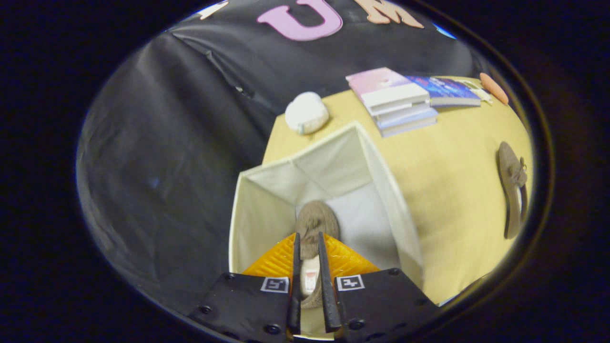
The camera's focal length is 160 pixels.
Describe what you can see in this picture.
A gripper with orange pads reaches into a pale open box holding a brown shoe, on a light wooden table with another brown shoe, some books and a round white object, beside black sheeting with colourful letters on it.
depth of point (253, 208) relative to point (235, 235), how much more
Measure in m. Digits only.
0.054
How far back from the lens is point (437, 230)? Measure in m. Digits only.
0.183
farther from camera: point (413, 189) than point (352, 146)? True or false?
True.
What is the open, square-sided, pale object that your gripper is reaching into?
It is an open storage box with pale sides.
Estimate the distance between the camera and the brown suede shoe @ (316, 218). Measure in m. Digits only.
0.287
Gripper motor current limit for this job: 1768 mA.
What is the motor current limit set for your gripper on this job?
The gripper motor current limit is 1768 mA.
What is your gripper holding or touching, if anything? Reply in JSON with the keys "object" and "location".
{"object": "brown shoe", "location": "between the gripper's fingers, in the pale open box"}
